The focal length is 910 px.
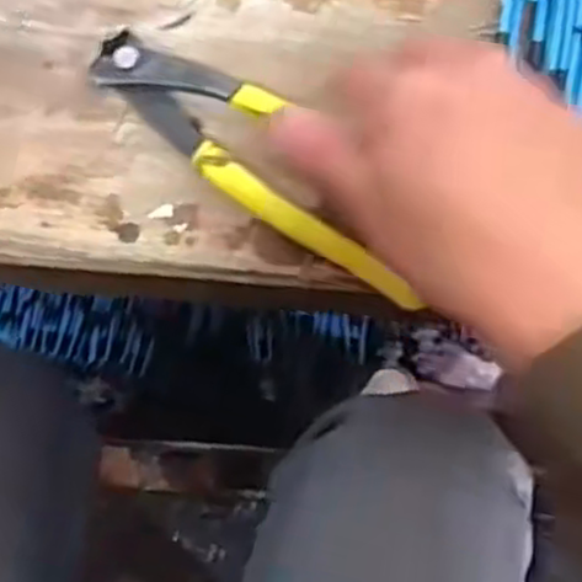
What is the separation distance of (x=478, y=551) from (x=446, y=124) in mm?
269

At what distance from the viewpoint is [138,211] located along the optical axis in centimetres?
36.6

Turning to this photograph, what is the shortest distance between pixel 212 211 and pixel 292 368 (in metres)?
0.511

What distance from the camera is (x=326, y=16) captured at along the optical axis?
403mm

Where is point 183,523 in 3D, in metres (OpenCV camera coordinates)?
(-0.128, 0.270, 1.126)

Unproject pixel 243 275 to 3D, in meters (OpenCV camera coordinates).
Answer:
(-0.020, -0.007, 0.368)

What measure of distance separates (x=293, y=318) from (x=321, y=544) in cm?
39.3

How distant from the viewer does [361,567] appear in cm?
46.9

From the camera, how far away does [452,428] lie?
1.581 feet

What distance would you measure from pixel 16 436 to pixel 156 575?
2.131 feet

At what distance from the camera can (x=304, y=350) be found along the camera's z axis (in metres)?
0.855

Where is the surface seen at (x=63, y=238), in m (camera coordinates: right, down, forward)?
(-0.091, -0.021, 0.359)

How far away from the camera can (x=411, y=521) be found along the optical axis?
1.553 feet

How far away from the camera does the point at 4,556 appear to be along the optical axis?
1.694ft

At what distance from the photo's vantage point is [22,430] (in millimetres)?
542

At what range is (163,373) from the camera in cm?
95.9
